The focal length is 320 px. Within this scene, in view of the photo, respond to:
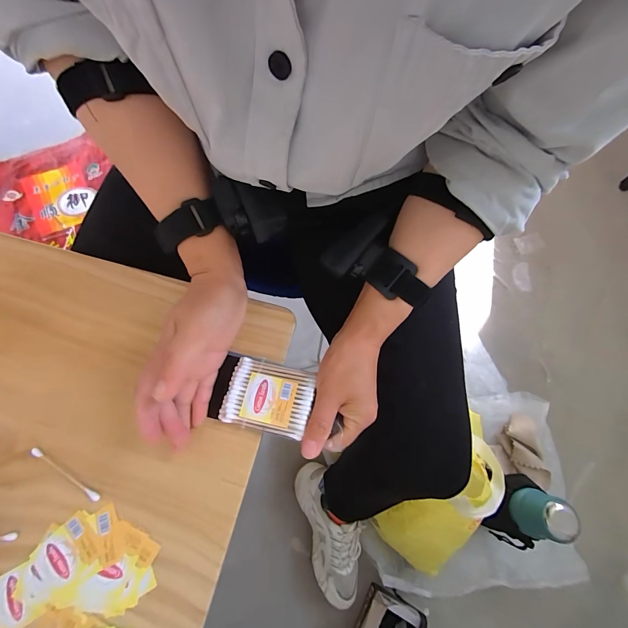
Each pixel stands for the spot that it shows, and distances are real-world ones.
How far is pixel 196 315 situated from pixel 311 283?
0.647 ft

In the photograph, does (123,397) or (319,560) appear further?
(319,560)

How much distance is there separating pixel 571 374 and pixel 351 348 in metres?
0.937

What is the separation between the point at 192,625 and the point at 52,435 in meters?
0.189

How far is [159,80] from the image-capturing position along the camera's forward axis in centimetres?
17.9

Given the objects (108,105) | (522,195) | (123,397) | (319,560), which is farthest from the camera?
(319,560)

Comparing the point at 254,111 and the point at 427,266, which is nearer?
the point at 254,111

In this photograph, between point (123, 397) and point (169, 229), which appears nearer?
point (169, 229)

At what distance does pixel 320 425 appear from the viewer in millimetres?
264

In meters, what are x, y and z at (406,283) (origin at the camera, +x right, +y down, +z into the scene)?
(0.079, -0.026, 0.269)

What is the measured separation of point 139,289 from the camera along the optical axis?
323mm

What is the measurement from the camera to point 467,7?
0.393 ft

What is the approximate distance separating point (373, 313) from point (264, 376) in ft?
0.369

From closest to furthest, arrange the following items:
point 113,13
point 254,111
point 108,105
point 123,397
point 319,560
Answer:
1. point 113,13
2. point 254,111
3. point 108,105
4. point 123,397
5. point 319,560

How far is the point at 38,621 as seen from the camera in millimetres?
228

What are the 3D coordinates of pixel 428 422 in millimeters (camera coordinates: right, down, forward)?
(147, 139, 406)

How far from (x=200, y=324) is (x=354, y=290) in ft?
0.644

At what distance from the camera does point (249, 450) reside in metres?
0.272

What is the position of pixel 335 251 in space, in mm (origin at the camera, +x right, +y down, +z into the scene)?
(21, -59, 298)

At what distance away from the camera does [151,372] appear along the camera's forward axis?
230 mm

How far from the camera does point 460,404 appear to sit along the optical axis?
363mm

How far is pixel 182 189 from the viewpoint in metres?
0.238

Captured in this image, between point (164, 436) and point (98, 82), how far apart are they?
0.255m
